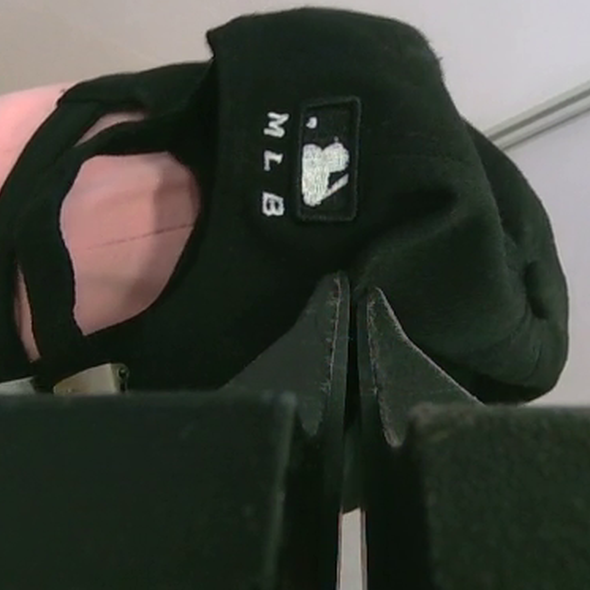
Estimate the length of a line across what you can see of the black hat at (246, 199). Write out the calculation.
Physical size ≈ 15.2 cm
Opposite edges: (1, 192), (543, 208)
Apparent size = √((543 − 1)² + (208 − 192)²) = 542 px
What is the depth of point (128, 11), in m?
0.50
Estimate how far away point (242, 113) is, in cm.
15.9
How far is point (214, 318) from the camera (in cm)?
15.2
